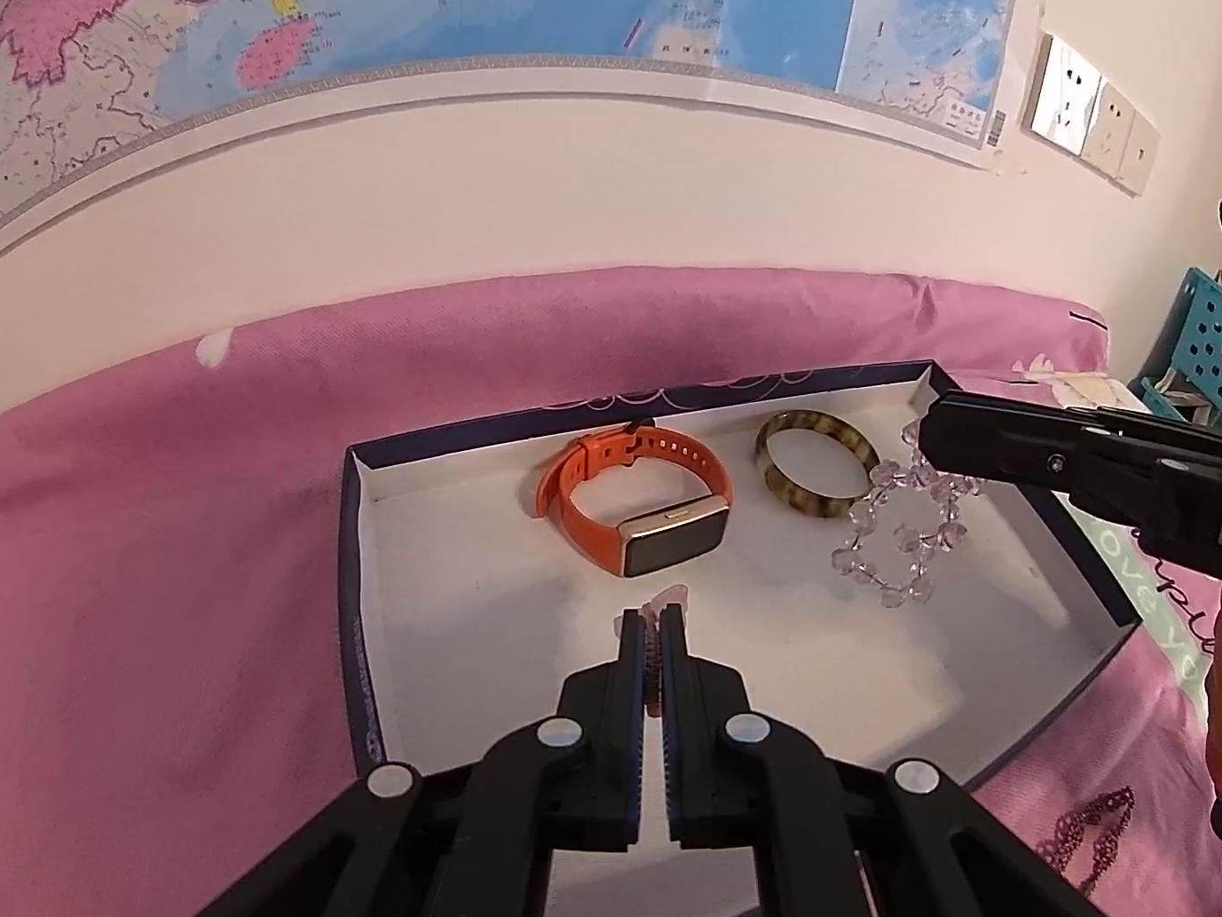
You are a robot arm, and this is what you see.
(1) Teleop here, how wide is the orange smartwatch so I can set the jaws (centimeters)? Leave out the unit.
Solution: 6.7
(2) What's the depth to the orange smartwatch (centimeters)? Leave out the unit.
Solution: 18.6
